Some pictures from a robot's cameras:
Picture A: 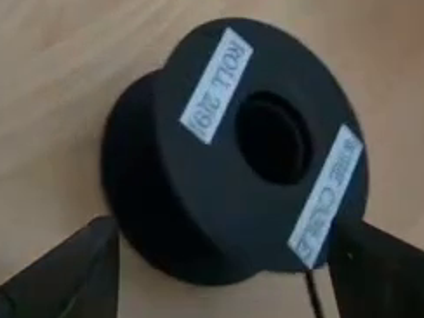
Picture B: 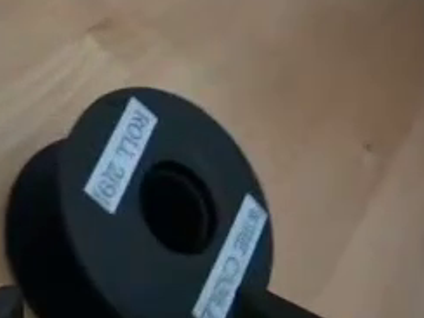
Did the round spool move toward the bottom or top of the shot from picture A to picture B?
bottom

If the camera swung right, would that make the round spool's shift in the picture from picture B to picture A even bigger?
no

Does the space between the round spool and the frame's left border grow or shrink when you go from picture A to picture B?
shrink

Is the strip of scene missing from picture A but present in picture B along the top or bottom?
top

